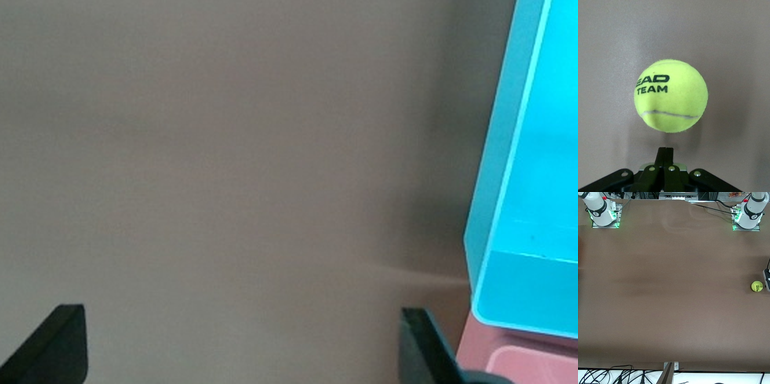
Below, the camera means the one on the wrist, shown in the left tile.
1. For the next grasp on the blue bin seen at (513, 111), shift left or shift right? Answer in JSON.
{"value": "right"}
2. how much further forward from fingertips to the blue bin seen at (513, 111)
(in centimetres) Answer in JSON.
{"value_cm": 21.1}
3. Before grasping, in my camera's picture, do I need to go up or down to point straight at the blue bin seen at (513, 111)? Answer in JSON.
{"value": "up"}
